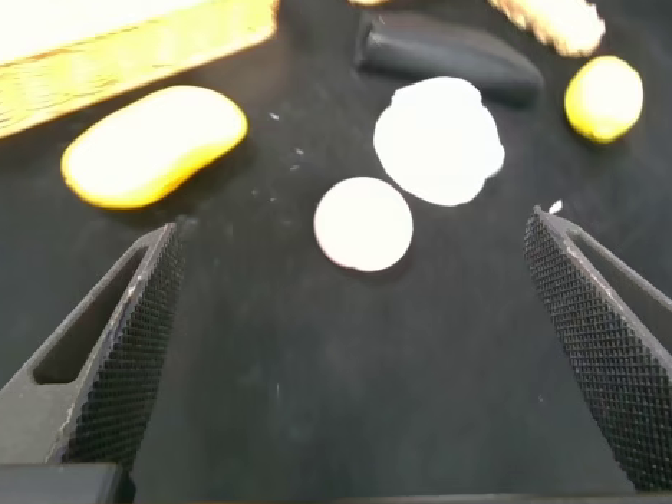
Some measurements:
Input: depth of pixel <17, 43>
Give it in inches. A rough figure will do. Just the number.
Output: 10
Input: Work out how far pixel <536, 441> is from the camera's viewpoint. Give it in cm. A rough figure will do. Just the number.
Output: 34
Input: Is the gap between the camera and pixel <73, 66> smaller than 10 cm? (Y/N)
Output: N
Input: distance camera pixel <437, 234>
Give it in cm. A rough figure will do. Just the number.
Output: 38
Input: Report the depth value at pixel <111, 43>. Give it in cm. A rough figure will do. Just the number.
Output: 30
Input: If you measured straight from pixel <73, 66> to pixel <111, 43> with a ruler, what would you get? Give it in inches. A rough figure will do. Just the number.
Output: 1
